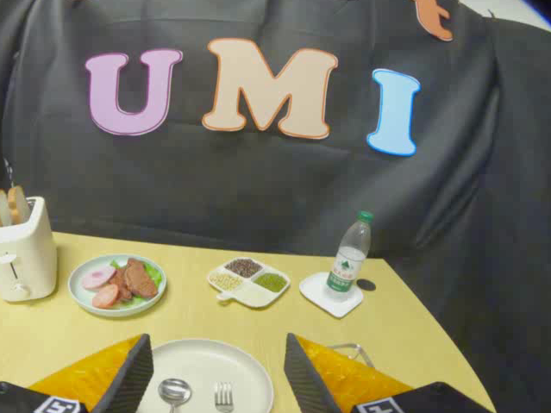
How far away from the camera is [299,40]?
66.8 centimetres

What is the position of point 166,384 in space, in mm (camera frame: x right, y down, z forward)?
(-136, 271, 283)

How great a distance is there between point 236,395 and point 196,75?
801 mm

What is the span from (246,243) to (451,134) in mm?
808

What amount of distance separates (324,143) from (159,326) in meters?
0.668

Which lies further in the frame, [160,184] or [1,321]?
[160,184]

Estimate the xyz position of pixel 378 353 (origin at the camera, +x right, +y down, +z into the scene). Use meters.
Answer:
(0.205, 0.301, 0.437)

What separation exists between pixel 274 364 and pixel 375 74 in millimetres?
873

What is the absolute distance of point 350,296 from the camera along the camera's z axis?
0.617 m

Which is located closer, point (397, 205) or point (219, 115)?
point (219, 115)

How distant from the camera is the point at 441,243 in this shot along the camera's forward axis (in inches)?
35.41

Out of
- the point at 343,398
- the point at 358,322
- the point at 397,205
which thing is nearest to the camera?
the point at 343,398

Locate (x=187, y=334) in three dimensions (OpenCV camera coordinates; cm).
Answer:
(-14.2, 24.4, 41.0)

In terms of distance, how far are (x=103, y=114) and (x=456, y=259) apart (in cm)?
128.0

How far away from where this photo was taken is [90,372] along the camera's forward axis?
7.5 cm

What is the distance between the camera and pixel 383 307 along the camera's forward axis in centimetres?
60.4

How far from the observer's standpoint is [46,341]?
11.24 inches

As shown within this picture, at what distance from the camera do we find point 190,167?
0.745 metres

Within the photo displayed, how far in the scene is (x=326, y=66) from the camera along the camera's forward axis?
0.704 metres

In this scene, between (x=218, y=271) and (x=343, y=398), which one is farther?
(x=218, y=271)

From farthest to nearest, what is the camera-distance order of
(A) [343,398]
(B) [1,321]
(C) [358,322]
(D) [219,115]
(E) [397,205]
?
(E) [397,205] → (D) [219,115] → (C) [358,322] → (B) [1,321] → (A) [343,398]

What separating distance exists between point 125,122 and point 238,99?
0.314 m

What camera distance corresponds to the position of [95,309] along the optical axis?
0.376 m
